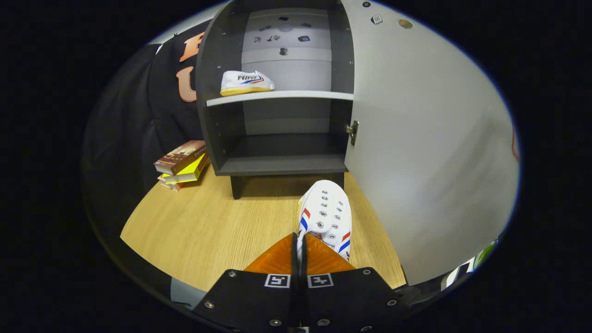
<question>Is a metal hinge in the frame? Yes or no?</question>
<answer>yes</answer>
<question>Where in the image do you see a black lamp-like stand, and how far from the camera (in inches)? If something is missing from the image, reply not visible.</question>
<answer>not visible</answer>
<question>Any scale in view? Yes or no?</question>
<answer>no</answer>
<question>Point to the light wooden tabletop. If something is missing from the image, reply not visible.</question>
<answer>(204, 231)</answer>
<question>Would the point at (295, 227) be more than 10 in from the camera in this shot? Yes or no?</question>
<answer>yes</answer>
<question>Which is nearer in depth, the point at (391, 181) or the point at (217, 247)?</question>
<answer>the point at (391, 181)</answer>
